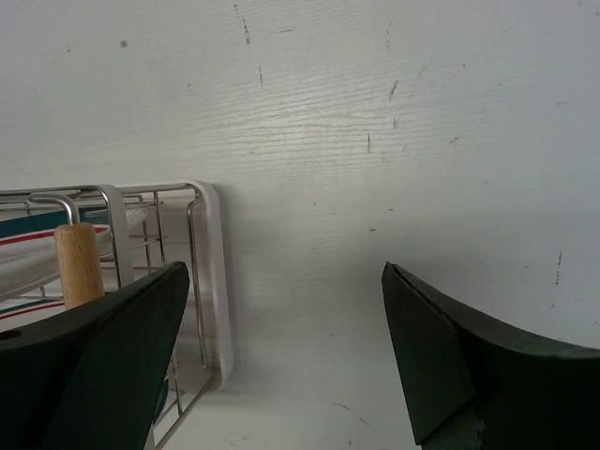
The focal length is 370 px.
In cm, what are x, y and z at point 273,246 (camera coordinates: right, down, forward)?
(-2.3, 1.3, 31.8)

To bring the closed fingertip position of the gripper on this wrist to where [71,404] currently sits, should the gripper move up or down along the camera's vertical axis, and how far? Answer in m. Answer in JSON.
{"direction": "down", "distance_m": 0.019}

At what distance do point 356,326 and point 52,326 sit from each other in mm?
262

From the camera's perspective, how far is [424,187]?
0.29 m

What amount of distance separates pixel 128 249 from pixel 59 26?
27.6 cm

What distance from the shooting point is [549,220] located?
0.897ft

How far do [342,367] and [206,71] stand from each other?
279 millimetres

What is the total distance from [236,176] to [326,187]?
0.08 m

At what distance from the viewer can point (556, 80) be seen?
0.851 feet

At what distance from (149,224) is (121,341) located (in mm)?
251

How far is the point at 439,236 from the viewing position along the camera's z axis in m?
0.29

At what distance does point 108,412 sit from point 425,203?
0.840ft

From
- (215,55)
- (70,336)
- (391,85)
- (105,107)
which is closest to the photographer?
(70,336)

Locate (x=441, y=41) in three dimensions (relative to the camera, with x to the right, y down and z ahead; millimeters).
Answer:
(104, -140, 270)

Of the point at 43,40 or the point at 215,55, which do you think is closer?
the point at 215,55

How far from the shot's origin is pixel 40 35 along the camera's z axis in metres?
0.33

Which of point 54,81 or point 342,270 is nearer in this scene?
point 342,270

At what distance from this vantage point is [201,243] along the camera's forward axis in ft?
1.04

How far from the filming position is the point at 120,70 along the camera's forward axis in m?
0.32

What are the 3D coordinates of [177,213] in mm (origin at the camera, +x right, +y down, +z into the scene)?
(-106, -15, 318)

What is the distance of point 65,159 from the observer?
0.34 m

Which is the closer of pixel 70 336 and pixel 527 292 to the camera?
pixel 70 336

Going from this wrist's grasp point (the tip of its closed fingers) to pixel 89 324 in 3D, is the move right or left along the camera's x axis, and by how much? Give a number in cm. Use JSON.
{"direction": "left", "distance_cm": 4.2}

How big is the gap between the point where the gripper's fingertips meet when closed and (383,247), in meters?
0.17

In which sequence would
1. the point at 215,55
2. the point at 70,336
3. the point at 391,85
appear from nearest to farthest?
the point at 70,336
the point at 391,85
the point at 215,55

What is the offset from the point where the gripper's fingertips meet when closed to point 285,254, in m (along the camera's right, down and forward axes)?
(-0.007, 0.004, 0.167)

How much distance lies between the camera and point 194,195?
1.025 ft
